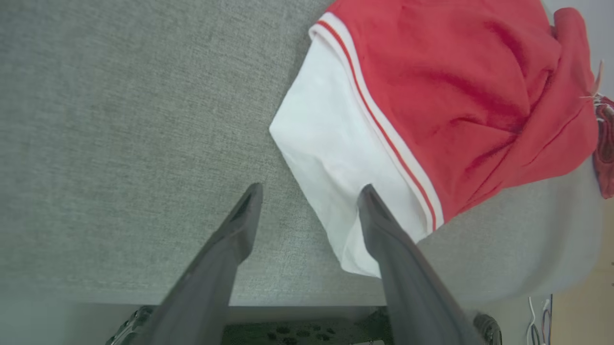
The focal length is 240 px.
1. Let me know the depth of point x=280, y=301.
About 15.3 centimetres.
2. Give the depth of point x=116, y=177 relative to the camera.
About 10.6 centimetres.
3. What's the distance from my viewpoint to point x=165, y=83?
About 10.8 centimetres.
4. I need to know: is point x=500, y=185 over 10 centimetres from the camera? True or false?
True.
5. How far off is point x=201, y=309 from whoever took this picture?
About 6.1 centimetres.
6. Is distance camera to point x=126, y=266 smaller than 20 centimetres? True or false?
True.
